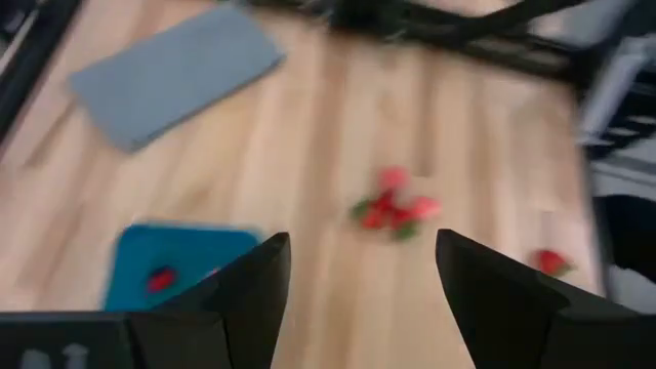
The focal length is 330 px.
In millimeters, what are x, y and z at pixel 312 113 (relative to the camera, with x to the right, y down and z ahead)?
(-25, -96, 430)

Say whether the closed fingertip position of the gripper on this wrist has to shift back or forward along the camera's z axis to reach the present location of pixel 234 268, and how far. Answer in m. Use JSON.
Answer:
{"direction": "back", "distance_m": 0.032}

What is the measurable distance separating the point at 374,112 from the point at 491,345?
398mm

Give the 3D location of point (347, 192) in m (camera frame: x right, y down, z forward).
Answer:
(0.020, 0.005, 0.403)

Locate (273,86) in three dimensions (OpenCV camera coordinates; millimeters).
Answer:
(-76, -132, 432)

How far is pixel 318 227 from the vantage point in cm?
38.2

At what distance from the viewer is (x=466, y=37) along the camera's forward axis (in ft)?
1.625

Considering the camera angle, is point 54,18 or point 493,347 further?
point 54,18

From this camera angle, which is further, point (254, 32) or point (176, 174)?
point (254, 32)

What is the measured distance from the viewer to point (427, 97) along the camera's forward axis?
47.3 centimetres

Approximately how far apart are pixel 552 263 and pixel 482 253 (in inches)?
16.49

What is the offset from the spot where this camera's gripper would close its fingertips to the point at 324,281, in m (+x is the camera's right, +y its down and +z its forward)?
(-0.018, 0.083, 0.254)

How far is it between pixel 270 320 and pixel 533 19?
1.688 ft

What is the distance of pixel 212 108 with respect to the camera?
0.407 m

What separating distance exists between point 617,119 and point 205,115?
0.668m

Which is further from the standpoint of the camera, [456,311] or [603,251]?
[603,251]

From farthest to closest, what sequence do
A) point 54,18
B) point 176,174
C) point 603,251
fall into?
point 603,251
point 54,18
point 176,174

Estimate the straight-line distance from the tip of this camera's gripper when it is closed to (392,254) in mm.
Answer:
290

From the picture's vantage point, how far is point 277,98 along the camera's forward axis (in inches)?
16.82

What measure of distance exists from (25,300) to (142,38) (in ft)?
1.036

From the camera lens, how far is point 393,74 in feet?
1.559

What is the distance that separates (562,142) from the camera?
49.1cm

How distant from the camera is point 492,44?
0.511 meters

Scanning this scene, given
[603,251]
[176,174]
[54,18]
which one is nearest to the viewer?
[176,174]

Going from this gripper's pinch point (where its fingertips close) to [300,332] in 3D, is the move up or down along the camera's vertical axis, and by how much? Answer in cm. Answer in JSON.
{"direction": "down", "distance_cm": 13.1}

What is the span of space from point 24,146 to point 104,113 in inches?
3.38

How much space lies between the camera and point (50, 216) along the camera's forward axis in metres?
0.334
